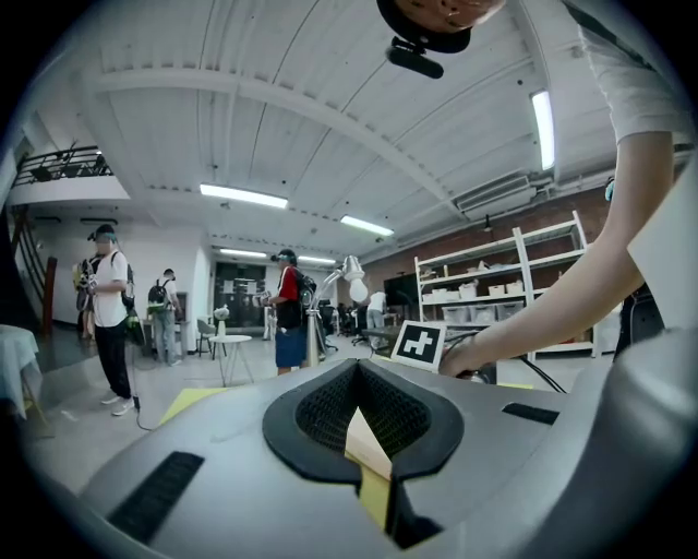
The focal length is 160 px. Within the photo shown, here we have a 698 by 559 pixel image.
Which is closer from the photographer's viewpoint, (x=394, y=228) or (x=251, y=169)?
(x=251, y=169)

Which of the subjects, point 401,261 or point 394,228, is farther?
point 401,261

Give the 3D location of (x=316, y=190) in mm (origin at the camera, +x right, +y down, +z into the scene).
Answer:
(-600, -1431, 2463)

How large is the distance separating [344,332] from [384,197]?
4.259 metres

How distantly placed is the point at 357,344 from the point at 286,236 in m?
3.353

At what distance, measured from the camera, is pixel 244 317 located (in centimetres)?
481.6

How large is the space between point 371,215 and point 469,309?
2.583 m

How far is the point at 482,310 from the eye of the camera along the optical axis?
2276 mm

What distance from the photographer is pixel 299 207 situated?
2892mm

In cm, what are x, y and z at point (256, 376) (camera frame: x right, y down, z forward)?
(-143.1, 144.0, 203.2)

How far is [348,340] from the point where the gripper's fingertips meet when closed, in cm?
478.2

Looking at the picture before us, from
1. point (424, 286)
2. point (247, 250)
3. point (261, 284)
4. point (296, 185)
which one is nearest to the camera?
point (296, 185)

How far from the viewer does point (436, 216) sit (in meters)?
3.273

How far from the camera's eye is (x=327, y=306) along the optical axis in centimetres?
395.7

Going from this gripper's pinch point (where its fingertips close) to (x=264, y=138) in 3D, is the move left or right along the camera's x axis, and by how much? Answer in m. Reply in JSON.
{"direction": "left", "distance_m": 1.028}

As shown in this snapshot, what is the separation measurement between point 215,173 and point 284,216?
5.091 ft

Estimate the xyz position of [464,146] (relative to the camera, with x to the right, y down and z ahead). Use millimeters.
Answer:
(1405, -1685, 1539)

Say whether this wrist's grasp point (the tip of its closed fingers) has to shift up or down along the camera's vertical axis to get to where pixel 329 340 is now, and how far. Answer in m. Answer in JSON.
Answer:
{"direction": "down", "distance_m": 1.702}

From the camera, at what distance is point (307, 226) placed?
11.960 feet

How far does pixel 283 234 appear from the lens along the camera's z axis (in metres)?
3.933

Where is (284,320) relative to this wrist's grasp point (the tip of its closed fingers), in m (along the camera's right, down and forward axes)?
(-0.682, 0.351, 1.394)

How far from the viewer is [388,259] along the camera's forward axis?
4952mm

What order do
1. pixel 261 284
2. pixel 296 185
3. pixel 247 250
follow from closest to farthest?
pixel 296 185 → pixel 247 250 → pixel 261 284

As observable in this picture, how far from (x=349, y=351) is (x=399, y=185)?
3.393 m

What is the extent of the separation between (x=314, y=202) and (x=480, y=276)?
128.46 inches

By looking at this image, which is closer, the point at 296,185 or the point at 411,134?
the point at 411,134

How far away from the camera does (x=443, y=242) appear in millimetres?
3570
